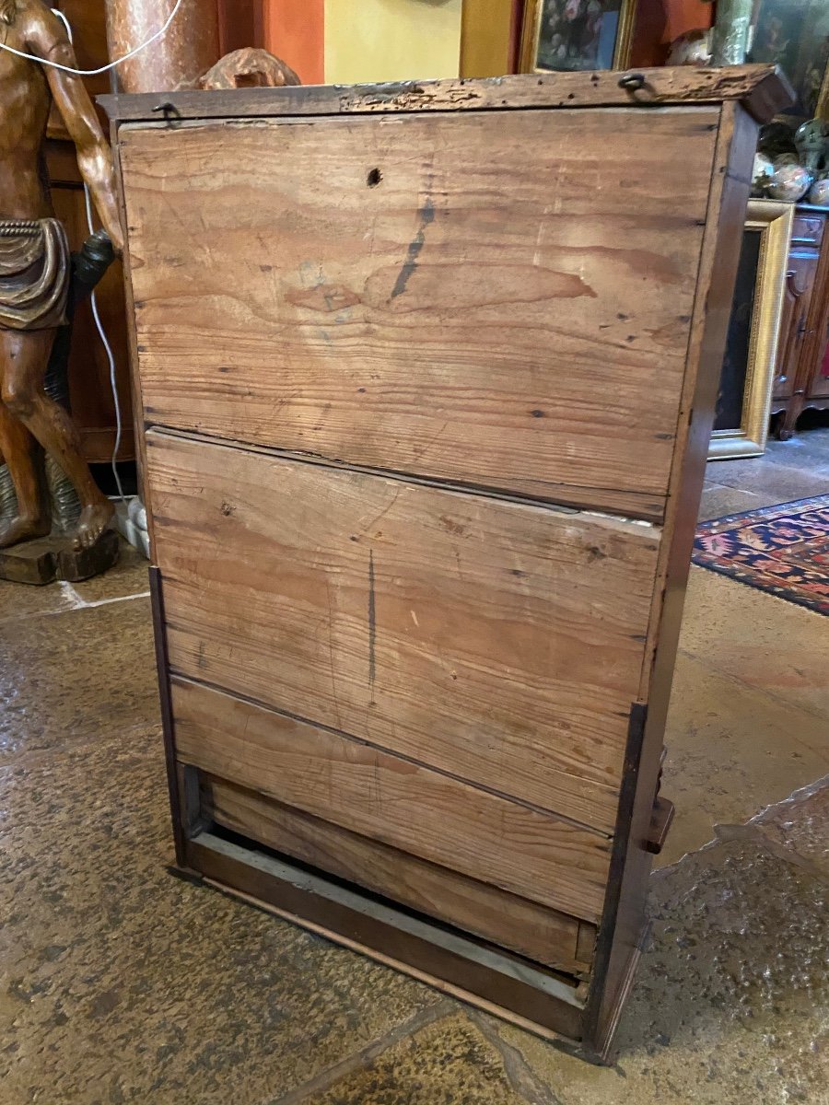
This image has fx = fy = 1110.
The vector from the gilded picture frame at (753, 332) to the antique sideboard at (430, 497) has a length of 3.05 meters.
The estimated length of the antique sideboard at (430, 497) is 0.91 meters.
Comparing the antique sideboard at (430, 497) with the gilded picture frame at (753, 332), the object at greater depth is the gilded picture frame.
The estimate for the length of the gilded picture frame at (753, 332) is 0.90 meters.
